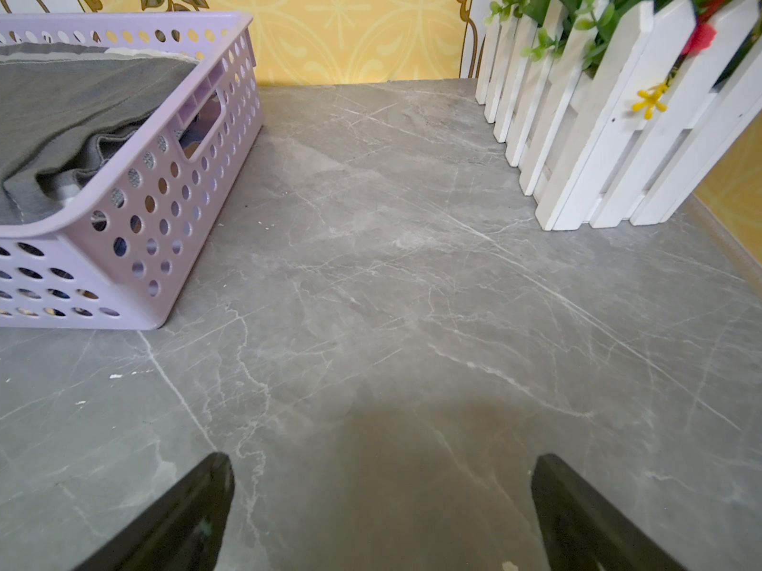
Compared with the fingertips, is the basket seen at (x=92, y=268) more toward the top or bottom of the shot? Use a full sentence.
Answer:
The basket seen at (x=92, y=268) is nearer the top of the shot than the fingertips.
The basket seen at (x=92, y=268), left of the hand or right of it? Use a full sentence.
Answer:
Relative to my fingers, the basket is on my left.
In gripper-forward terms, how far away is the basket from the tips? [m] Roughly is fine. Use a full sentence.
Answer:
The axial distance from the jaws to the basket is 0.07 m.
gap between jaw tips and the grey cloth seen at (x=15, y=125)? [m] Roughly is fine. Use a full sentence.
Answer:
The grey cloth seen at (x=15, y=125) sits 0.30 m from the gripper's fingertips.
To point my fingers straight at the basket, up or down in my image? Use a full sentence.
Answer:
The gripper, to aim squarely at the basket, must move in the image up.
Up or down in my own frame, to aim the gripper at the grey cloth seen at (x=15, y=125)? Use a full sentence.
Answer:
In the gripper's frame, pointing straight at the grey cloth seen at (x=15, y=125) requires the gripper to move up.
